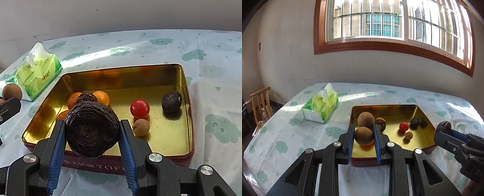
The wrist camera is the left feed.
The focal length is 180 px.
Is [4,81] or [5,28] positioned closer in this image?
[4,81]

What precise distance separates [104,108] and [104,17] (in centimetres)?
69.5

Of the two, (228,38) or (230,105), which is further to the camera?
(228,38)

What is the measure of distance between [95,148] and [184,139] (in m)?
0.168

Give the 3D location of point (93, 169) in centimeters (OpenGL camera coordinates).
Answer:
(-3.4, -9.8, -22.2)

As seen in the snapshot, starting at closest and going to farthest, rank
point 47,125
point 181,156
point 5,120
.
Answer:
point 5,120 → point 181,156 → point 47,125

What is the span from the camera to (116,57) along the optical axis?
0.456 m

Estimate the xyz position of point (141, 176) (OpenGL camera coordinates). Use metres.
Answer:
(0.010, -0.034, -0.072)

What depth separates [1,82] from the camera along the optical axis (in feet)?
1.662

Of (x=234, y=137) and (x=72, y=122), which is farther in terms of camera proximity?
(x=234, y=137)

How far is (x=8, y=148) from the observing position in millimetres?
280

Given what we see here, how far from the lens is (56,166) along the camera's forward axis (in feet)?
0.259

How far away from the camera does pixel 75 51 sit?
1.790 ft

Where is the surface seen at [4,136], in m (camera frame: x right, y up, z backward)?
(-0.239, -0.088, -0.306)

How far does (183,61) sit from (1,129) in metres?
0.437

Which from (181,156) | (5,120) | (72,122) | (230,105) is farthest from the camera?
(230,105)

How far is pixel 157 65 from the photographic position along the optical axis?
0.989 feet

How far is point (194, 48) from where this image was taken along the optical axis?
40.8 cm

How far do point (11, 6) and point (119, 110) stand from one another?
110.0 centimetres

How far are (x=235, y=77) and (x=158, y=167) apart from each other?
0.321 meters

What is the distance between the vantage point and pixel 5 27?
1.052 metres

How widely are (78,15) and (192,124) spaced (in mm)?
750

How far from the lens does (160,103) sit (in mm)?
302
